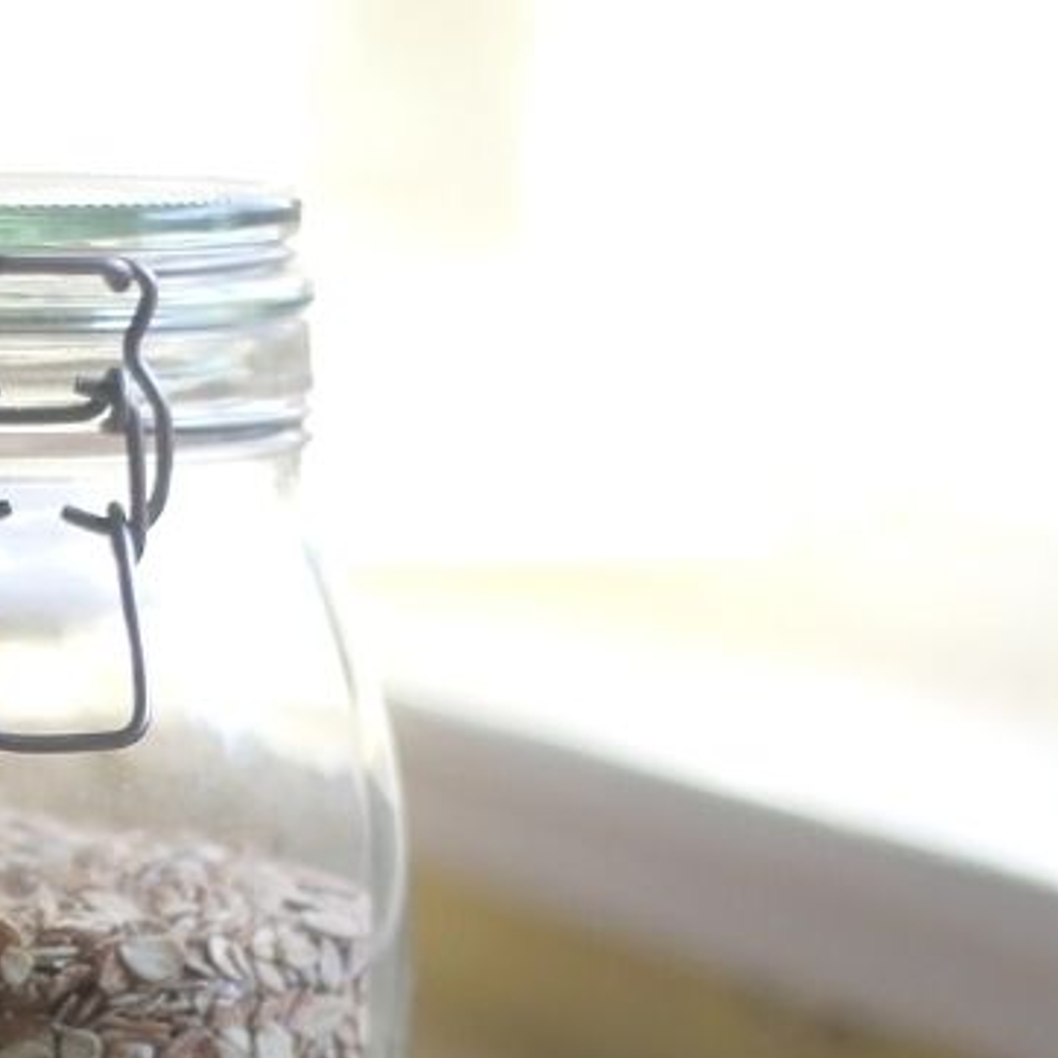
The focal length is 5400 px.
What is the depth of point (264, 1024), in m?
0.758
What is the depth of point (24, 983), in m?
0.742
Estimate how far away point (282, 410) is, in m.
0.787
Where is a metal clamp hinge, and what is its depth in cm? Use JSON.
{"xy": [92, 401], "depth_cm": 75.8}
